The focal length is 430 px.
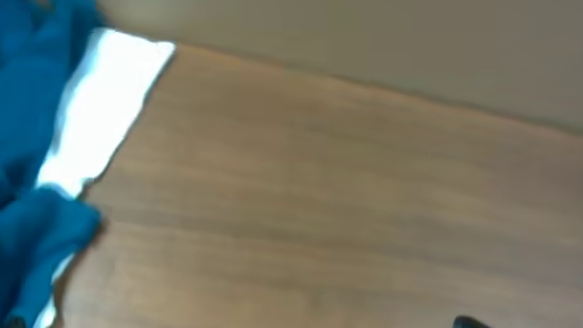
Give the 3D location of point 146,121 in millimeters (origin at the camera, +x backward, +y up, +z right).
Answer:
(-419, 43, -145)

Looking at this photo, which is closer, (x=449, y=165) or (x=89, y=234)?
(x=89, y=234)

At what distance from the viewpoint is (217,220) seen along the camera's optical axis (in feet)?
1.229

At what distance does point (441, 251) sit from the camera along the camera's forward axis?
0.421 meters

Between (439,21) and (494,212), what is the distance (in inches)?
8.13

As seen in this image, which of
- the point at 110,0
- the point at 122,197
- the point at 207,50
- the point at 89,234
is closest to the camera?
the point at 89,234

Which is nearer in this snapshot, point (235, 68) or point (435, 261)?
point (435, 261)

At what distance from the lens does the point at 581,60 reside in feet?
1.651

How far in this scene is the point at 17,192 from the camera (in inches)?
12.22

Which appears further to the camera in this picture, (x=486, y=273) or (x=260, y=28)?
(x=260, y=28)

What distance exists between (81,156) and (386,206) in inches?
11.50

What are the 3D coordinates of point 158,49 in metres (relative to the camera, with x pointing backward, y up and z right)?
(-0.474, 0.128, -0.149)

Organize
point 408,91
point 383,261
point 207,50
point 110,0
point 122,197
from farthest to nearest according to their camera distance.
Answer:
point 408,91 > point 207,50 > point 110,0 > point 383,261 > point 122,197

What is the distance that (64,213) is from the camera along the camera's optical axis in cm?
31.6

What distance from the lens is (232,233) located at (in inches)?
14.58

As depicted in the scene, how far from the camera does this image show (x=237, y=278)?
0.347 meters

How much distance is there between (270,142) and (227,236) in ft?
0.395

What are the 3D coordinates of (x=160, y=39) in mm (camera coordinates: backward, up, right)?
(-497, 147, -153)

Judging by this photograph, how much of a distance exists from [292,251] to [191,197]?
0.334 ft

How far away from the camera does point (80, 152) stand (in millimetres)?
370

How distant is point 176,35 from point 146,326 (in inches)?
13.02

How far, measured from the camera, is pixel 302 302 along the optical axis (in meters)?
0.350

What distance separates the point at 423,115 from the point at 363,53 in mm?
105
